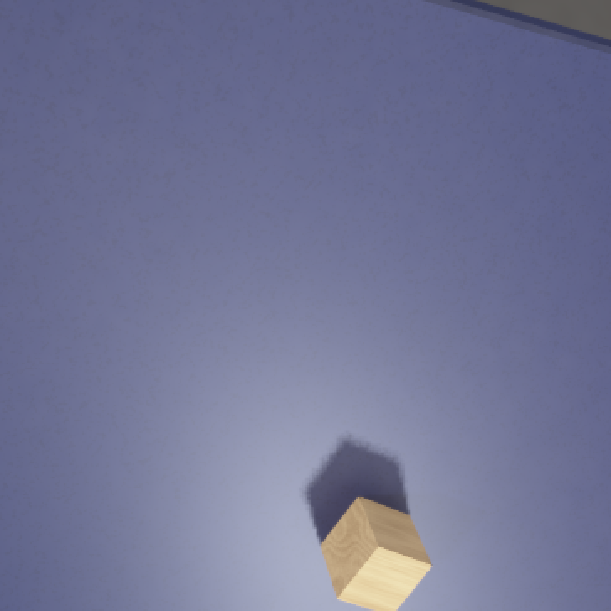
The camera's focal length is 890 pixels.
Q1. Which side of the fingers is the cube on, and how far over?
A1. 0.5 cm to the right

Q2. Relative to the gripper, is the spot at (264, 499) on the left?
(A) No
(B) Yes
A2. B

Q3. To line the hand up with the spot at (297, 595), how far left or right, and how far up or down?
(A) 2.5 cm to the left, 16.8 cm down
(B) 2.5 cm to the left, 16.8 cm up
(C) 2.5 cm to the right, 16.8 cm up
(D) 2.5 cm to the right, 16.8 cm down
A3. A

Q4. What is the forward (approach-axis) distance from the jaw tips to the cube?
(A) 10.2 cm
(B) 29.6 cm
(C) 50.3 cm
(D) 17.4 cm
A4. D

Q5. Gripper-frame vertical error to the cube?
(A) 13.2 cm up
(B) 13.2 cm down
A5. B

